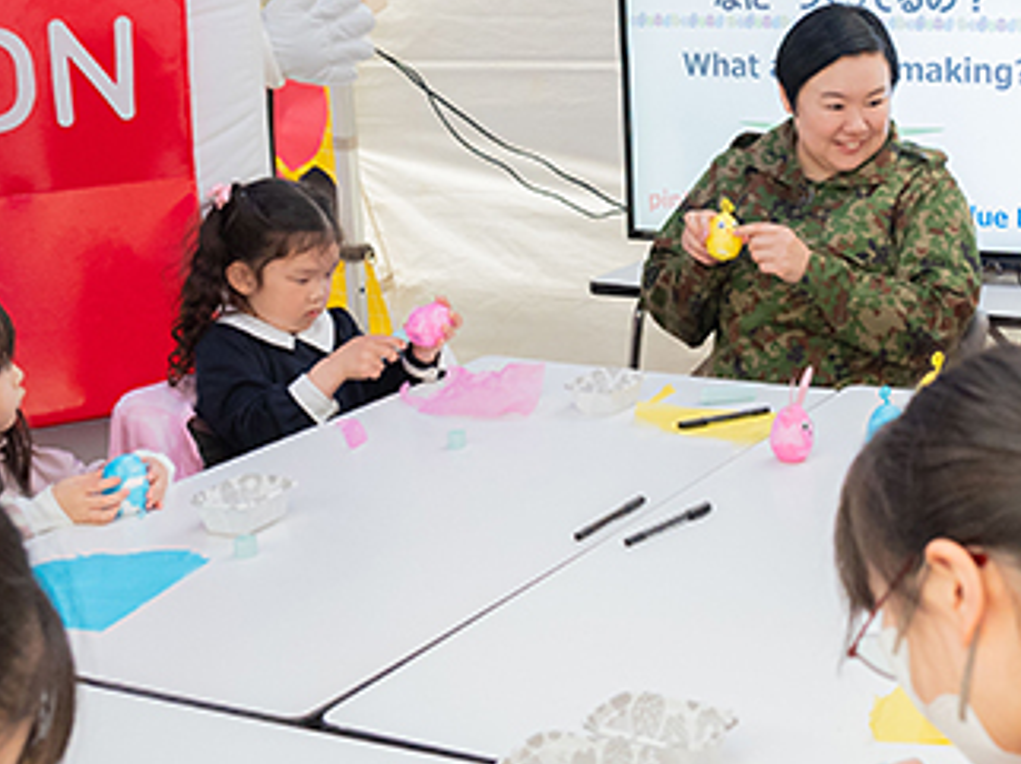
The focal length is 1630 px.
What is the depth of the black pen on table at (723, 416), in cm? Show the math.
Edges: (676, 427), (771, 409)
Actual span: about 15.4 cm
Span in pixels = sqrt((771 - 676)^2 + (427 - 409)^2) = 97 px
Depth = focal length * actual span / span in pixels = 1630 * 15.4 / 97 = 258.8 cm
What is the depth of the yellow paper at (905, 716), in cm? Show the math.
Edges: (893, 688), (945, 744)
Actual span: about 7.2 cm
Span in pixels = sqrt((945 - 893)^2 + (744 - 688)^2) = 76 px
Depth = focal length * actual span / span in pixels = 1630 * 7.2 / 76 = 154.4 cm
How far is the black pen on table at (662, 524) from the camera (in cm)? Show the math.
Edges: (623, 542), (712, 505)
Actual span: about 12.3 cm
Span in pixels = sqrt((712 - 623)^2 + (542 - 505)^2) = 96 px
Depth = focal length * actual span / span in pixels = 1630 * 12.3 / 96 = 208.8 cm
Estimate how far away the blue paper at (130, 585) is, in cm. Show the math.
Edges: (39, 583), (206, 559)
Actual span: about 20.3 cm
Span in pixels = sqrt((206 - 39)^2 + (583 - 559)^2) = 169 px
Depth = focal length * actual span / span in pixels = 1630 * 20.3 / 169 = 195.8 cm
